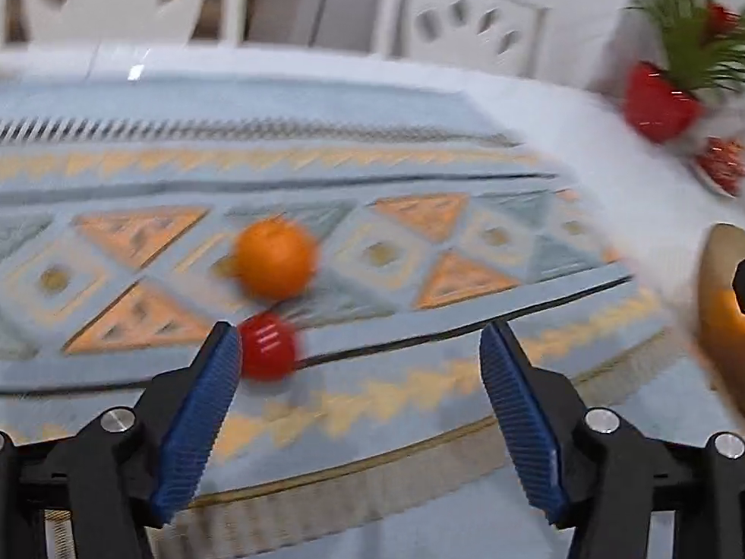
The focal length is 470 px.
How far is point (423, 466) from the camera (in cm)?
20.6
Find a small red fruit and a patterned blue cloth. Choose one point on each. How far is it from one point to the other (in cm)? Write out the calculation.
Small red fruit: at (269, 347), depth ≈ 20.5 cm
Patterned blue cloth: at (70, 213), depth ≈ 24.9 cm
Offset in the image plane ≈ 14.9 cm
Depth offset = 24.9 - 20.5 = 4.4 cm
Total distance = √(offset in the image plane² + depth offset²) = √(14.9² + 4.4²) = 15.5 cm
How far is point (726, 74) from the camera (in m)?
0.617
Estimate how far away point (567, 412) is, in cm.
7.8
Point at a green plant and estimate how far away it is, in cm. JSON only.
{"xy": [685, 40], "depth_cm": 60.8}
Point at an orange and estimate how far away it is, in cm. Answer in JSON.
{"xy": [277, 258], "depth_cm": 24.0}
